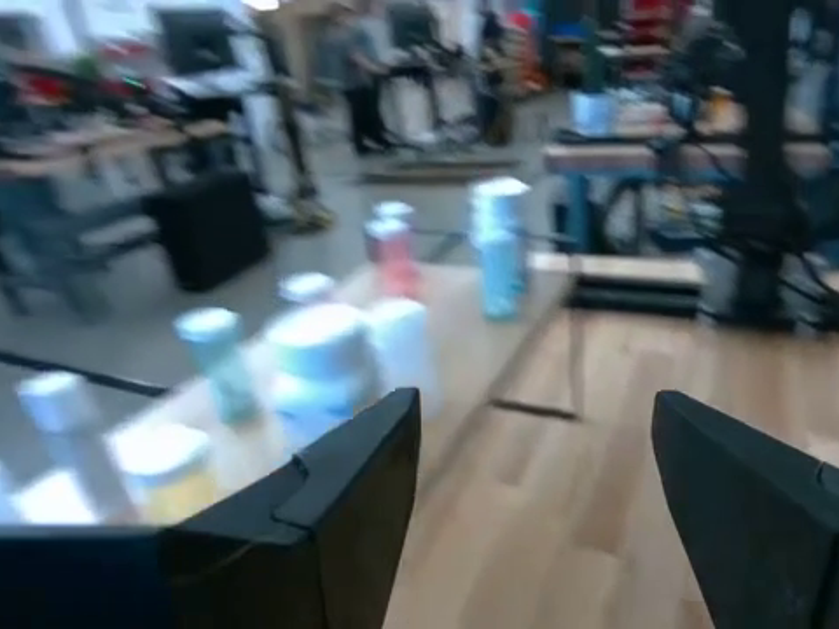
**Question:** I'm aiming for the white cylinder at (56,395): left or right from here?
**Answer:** left

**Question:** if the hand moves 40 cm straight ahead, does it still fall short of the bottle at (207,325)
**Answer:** no

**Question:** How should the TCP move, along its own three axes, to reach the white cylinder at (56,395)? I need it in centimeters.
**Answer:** 19.2 cm left, then 5.4 cm down, then 11.0 cm forward

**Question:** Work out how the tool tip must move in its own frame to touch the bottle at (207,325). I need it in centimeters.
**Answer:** 16.6 cm left, then 5.1 cm down, then 18.5 cm forward

